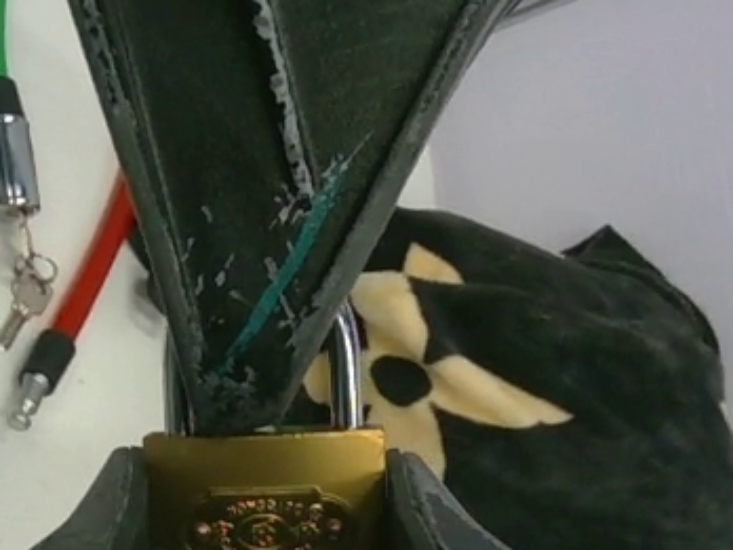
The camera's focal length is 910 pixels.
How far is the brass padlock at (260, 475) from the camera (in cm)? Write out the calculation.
Real size: about 3.4 cm
Opposite edges: (147, 481), (385, 470)
Size in pixels = sqrt((385 - 147)^2 + (481 - 470)^2) = 238 px
Distance from the camera = focal length * real size / size in pixels = 910 * 3.4 / 238 = 13.0 cm
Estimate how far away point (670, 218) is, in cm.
74.0
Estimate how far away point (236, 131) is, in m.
0.125
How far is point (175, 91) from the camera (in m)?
0.124
